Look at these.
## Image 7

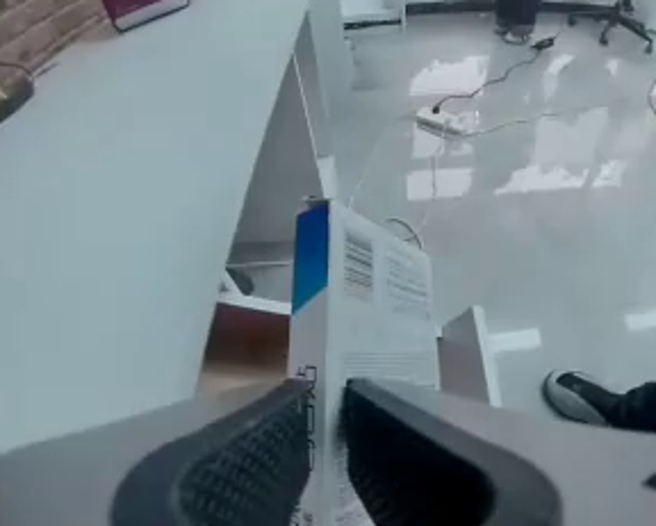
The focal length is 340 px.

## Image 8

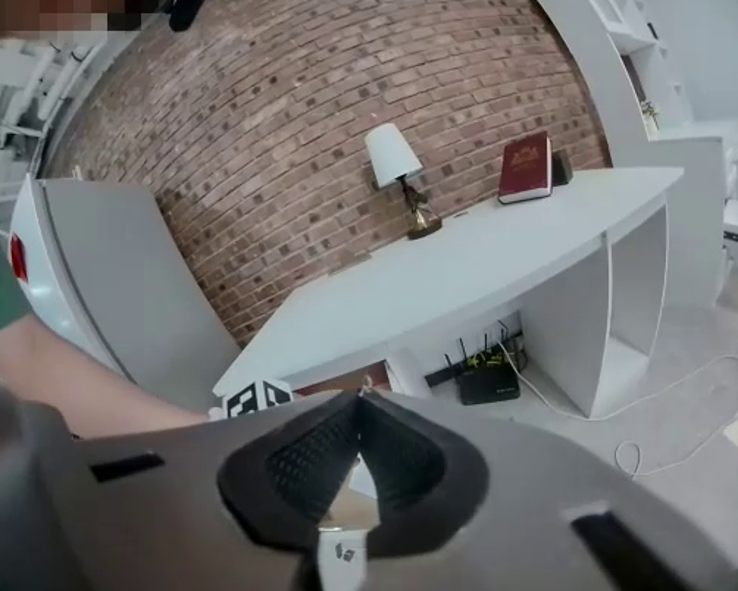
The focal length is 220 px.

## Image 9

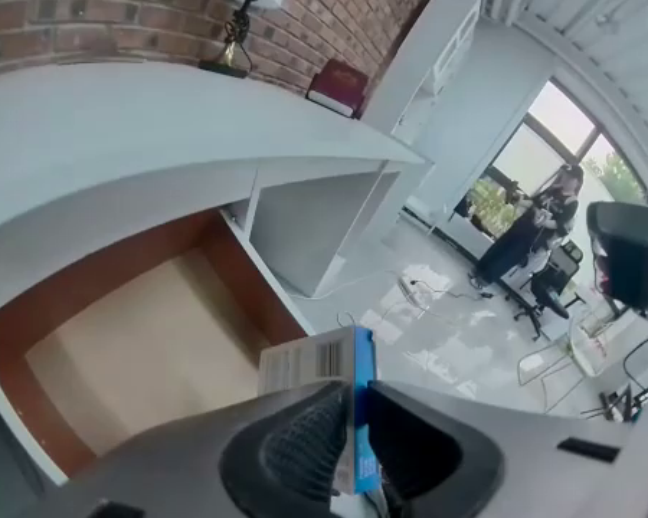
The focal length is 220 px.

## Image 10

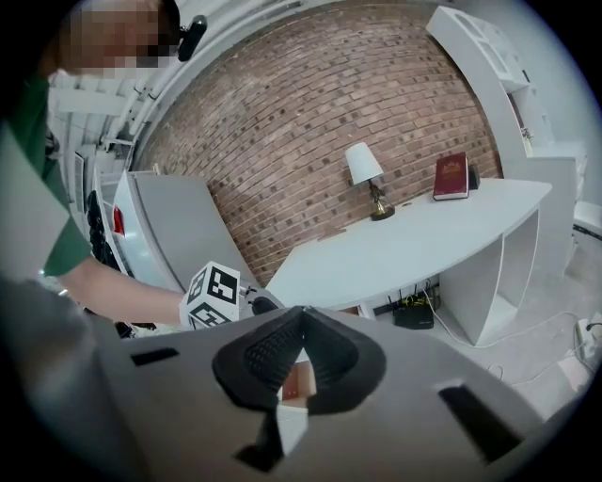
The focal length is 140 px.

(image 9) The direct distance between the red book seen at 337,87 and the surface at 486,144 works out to 82.1 inches.
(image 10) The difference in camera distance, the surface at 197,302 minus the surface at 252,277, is -32.8 inches.
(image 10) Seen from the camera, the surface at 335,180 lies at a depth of 30.8 inches.
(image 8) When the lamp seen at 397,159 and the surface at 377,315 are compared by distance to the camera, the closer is the surface at 377,315.
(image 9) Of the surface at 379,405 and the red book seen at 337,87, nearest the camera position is the surface at 379,405.
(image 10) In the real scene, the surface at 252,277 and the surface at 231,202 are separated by 22.2 inches, point to point.
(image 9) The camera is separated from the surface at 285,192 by 33.2 inches.
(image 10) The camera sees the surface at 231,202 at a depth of 37.3 inches.
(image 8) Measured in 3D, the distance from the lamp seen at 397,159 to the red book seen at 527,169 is 15.1 inches.
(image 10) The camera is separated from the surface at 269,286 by 21.7 inches.
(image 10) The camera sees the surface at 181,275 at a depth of 20.4 inches.
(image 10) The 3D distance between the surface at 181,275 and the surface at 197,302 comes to 22.0 inches.
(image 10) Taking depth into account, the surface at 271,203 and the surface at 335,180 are 16.7 inches apart.
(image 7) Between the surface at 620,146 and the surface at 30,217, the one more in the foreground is the surface at 30,217.
